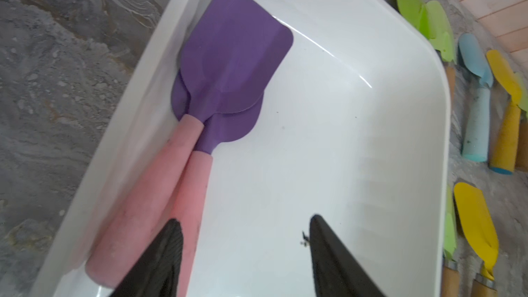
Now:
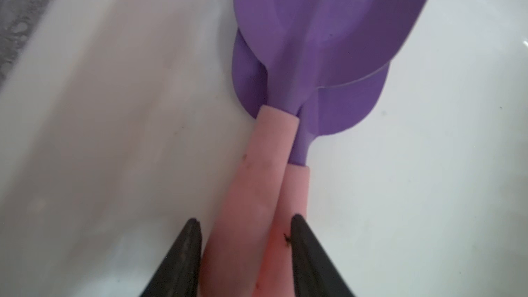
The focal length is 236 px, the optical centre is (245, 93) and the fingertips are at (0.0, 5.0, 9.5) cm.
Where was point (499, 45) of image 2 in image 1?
[346, 81]
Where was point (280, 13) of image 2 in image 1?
[206, 69]
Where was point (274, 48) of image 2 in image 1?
[198, 87]
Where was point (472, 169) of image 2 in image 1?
[337, 156]
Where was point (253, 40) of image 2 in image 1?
[187, 79]
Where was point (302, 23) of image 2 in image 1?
[214, 78]
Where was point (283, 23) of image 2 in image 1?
[205, 75]
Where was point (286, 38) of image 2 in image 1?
[205, 83]
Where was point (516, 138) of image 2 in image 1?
[364, 135]
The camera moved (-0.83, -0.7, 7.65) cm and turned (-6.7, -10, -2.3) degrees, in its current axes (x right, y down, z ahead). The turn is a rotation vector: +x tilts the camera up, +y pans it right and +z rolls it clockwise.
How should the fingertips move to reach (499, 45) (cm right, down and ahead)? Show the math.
Match in image 1: (346, 81)
Lens distortion: small
Without the rotation = (346, 81) rotated by (6.7, 10, 2.3) degrees = (402, 56)
Parallax in x = 402 − 499 = -97 px
Pixels from centre = 402 − 245 = 157 px
Depth = (focal length × move right − pixels from centre × move ahead) ÷ parallax = (236 × (-0.83) − 157 × 7.65) ÷ (-97) = (-195.88 − 1201.05) ÷ (-97) = -1396.93 ÷ (-97) = 14.4 cm
Right of the camera = (x − centre x) × depth ÷ focal length = (499 − 245) × 14.4 ÷ 236 = 15.5 cm
Down from the camera = (y − centre y) × depth ÷ focal length = (45 − 93) × 14.4 ÷ 236 = -2.9 cm
Offset = (right, down, depth) − fingertips = (15.5, -2.9, 14.4) − (0.0, 5.0, 9.5) = (15.5, -7.9, 4.9) cm
Would closing now pinch that exact spot? no
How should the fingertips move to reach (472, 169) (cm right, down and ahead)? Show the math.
Match in image 1: (337, 156)
Lens distortion: small
Without the rotation = (337, 156) rotated by (6.7, 10, 2.3) degrees = (383, 136)
Parallax in x = 383 − 472 = -89 px
Pixels from centre = 383 − 245 = 138 px
Depth = (focal length × move right − pixels from centre × move ahead) ÷ parallax = (236 × (-0.83) − 138 × 7.65) ÷ (-89) = (-195.88 − 1055.7) ÷ (-89) = -1251.58 ÷ (-89) = 14.1 cm
Right of the camera ≈ 13.6 cm
Down from the camera ≈ 4.3 cm
Offset = (right, down, depth) − fingertips = (13.6, 4.3, 14.1) − (0.0, 5.0, 9.5) = (13.6, -0.7, 4.6) cm
Would closing now pinch that exact spot? no
